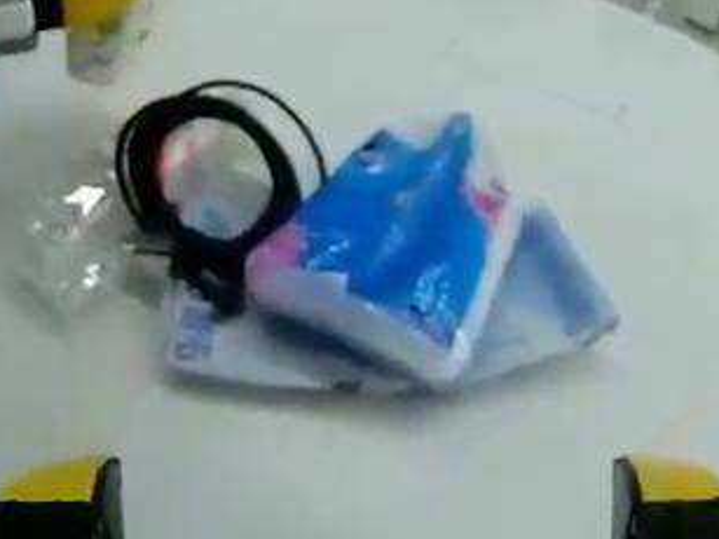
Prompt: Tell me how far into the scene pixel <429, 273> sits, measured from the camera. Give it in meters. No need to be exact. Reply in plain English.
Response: From where the picture was taken, pixel <429, 273> is about 0.21 meters away.

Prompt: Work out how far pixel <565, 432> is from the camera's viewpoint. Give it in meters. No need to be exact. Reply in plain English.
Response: The depth of pixel <565, 432> is 0.21 meters.

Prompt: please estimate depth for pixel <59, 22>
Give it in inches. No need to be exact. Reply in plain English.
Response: The range from the camera to pixel <59, 22> is 9 inches.

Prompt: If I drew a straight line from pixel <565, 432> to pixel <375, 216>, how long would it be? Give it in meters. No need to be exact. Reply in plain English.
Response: A straight line from pixel <565, 432> to pixel <375, 216> would be 0.14 meters long.

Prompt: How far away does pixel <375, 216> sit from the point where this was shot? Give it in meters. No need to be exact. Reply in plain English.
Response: Looking through the camera, pixel <375, 216> is about 0.24 meters away.

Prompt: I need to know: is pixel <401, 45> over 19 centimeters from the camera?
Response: Yes

